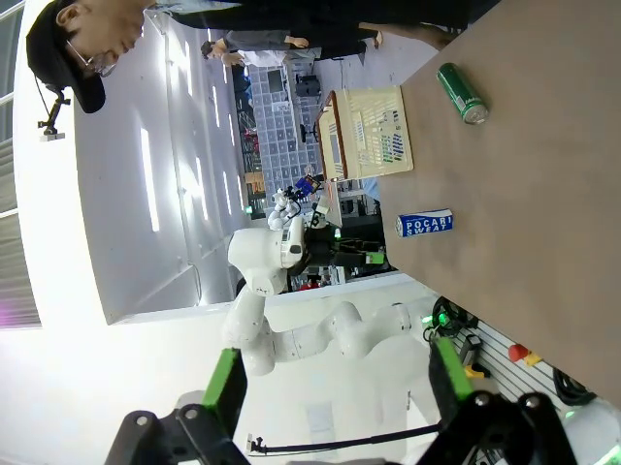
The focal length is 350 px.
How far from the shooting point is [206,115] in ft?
18.918

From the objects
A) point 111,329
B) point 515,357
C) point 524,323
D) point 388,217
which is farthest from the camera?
point 111,329

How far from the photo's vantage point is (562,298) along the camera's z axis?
0.413 meters

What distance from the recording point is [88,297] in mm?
2041

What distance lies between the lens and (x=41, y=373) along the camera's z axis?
204.1cm

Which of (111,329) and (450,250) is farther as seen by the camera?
(111,329)

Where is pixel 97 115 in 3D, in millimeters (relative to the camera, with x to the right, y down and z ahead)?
(-1732, -996, 2297)

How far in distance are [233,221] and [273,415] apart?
4.659 meters

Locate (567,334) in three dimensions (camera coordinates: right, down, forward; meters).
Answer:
(0.363, 0.136, 0.403)

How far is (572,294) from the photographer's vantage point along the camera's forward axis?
15.29 inches

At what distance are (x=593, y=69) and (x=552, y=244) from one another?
253 millimetres

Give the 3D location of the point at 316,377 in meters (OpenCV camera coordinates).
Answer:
(0.009, 0.889, 2.170)

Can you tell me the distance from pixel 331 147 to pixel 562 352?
93.7cm

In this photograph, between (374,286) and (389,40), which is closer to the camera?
(374,286)

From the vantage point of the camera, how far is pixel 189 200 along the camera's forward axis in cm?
441.5

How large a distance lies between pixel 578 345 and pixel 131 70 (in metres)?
3.956

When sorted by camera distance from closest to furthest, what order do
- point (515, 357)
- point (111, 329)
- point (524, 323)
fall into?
1. point (524, 323)
2. point (515, 357)
3. point (111, 329)

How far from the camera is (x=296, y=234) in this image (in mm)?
726

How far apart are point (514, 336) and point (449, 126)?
1.468 ft

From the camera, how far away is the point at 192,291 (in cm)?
390.3

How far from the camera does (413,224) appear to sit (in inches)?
29.57

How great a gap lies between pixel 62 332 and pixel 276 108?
5250 millimetres

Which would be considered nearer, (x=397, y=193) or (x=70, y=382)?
(x=397, y=193)
